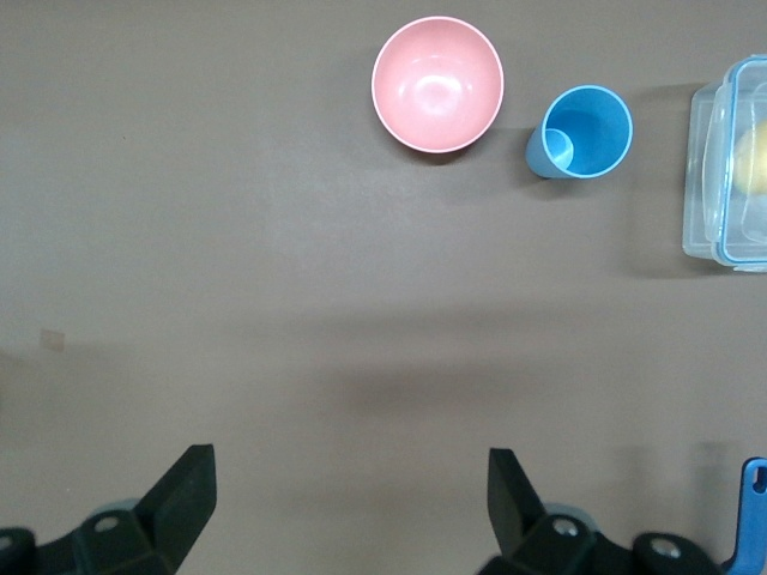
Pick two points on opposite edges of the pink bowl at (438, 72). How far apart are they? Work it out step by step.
Real size ≈ 13.5 cm
Opposite edges: (372, 85), (502, 85)
Apparent size = 502 − 372 = 130 px
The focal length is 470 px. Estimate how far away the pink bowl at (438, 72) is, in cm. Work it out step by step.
Depth = focal length × real size ÷ apparent size = 470 × 13.5 ÷ 130 = 48.8 cm
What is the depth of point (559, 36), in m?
0.516
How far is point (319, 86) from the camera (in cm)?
52.7
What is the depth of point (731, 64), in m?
0.515
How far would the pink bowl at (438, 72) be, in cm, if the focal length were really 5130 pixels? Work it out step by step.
Depth = focal length × real size ÷ apparent size = 5130 × 13.5 ÷ 130 = 532.7 cm
